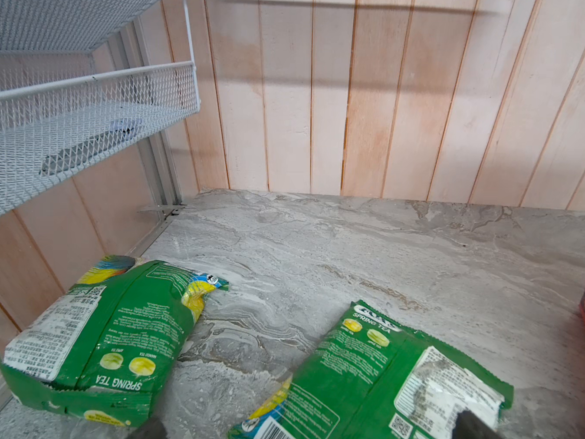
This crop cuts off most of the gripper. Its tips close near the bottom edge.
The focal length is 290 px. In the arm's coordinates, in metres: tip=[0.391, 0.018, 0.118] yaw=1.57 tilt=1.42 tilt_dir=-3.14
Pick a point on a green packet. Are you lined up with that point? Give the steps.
Green packet: pixel (87, 364)
Going straight down, the gripper lands: below the image
Offset right in the image: about -0.153 m
Offset up in the image: about 0.083 m
Image right, in the arm's axes = (cos(yaw), sin(yaw)) = (cos(1.57), sin(1.57)) = (0.001, 1.000)
Image up, in the arm's axes = (-sin(yaw), cos(yaw)) = (-1.000, 0.001)
Move = offset right * image right + offset up * image up = -0.153 * (0.001, 1.000) + 0.083 * (-1.000, 0.001) = (-0.083, -0.153) m
New position = tip + move = (0.391, 0.018) + (-0.083, -0.153) = (0.308, -0.135) m
Length of the move = sqrt((-0.083)^2 + (-0.153)^2) = 0.174 m
Lined up (within 0.02 m)? 0.174 >= 0.02, so no
